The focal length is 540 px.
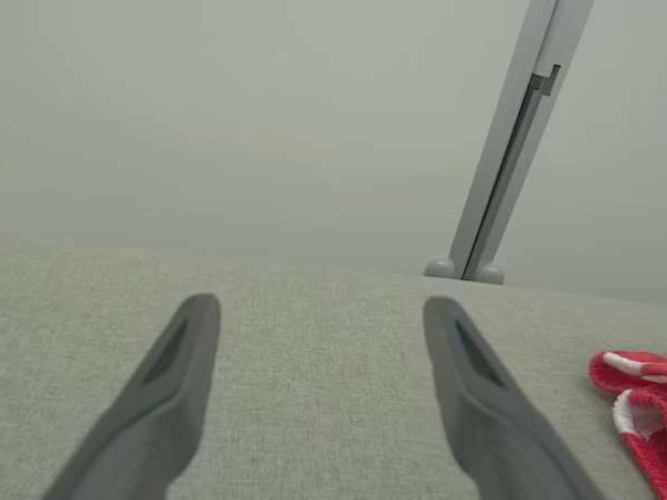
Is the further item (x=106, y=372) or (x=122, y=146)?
(x=122, y=146)

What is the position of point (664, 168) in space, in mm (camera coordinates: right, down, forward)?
(422, -105, 683)

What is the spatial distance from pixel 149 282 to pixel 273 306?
0.268ft

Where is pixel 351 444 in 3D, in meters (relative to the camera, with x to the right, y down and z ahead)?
(0.009, 0.088, 0.243)

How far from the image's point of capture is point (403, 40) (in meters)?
0.60

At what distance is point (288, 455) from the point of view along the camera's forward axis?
23.2 centimetres

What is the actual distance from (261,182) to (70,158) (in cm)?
22.5

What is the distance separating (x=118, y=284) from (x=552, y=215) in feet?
1.86

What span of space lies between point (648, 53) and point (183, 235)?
59.3 cm

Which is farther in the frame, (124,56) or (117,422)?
(124,56)

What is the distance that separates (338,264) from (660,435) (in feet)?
1.61

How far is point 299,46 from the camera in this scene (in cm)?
59.7

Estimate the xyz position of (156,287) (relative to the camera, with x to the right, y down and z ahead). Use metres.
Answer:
(-0.112, 0.023, 0.344)

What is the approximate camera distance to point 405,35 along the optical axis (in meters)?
0.60

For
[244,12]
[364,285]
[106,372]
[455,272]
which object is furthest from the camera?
[455,272]

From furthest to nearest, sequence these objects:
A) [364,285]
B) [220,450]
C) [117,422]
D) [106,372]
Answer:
[364,285], [106,372], [220,450], [117,422]

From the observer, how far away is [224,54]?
1.962 ft

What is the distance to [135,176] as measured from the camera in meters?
0.65

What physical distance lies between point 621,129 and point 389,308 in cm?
47.1

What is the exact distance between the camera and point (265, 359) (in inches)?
11.38

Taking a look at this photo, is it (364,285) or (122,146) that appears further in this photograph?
(122,146)

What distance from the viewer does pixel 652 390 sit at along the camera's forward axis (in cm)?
26.8

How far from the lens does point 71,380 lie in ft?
0.83
